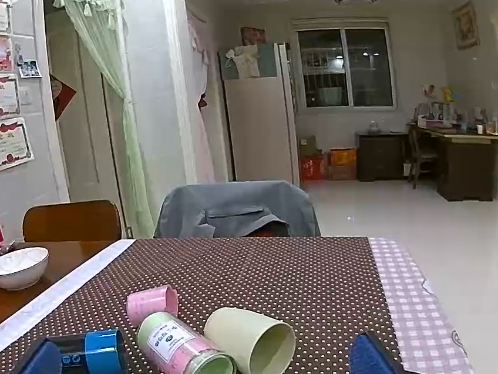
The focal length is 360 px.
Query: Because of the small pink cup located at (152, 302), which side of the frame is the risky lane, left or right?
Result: left
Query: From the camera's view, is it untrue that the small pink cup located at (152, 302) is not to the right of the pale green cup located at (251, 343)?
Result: no
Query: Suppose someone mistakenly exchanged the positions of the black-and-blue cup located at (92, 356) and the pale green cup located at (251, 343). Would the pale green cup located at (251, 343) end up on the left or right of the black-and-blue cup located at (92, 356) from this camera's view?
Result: left
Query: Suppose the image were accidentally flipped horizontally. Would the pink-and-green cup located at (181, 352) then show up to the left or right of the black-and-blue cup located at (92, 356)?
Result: left
